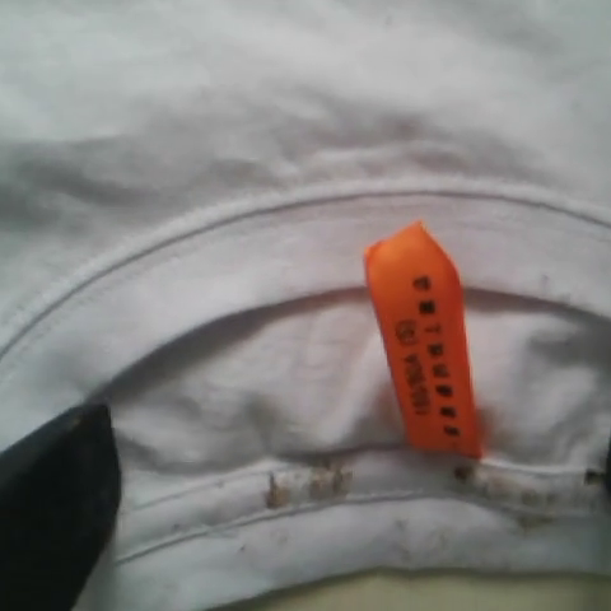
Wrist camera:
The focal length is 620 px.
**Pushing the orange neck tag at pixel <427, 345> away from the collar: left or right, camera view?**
right

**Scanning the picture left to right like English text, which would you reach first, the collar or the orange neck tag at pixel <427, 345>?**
the collar

